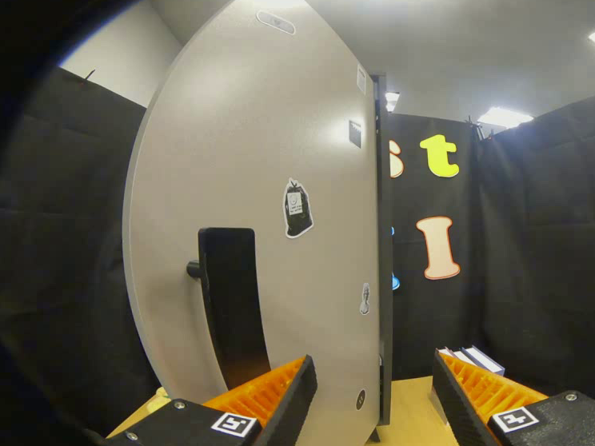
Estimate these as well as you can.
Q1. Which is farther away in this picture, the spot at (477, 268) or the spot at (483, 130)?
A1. the spot at (483, 130)

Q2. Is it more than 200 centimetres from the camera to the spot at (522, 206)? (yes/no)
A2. no

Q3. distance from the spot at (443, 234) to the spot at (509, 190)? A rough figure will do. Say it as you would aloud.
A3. forty centimetres

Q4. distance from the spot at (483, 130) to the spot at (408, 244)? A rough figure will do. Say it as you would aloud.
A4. ninety-five centimetres

